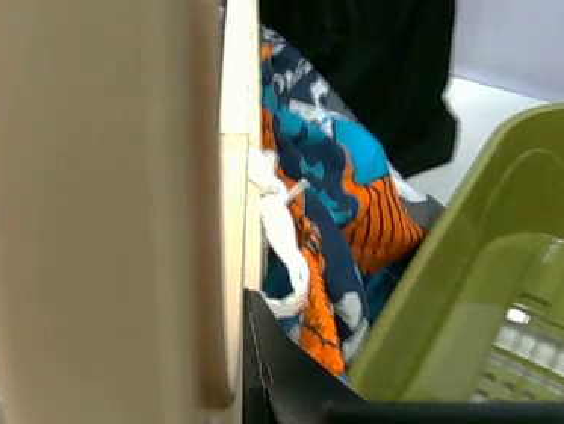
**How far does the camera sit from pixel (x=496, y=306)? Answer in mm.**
546

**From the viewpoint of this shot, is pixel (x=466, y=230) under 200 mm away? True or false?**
false

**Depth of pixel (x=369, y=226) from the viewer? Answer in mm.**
376

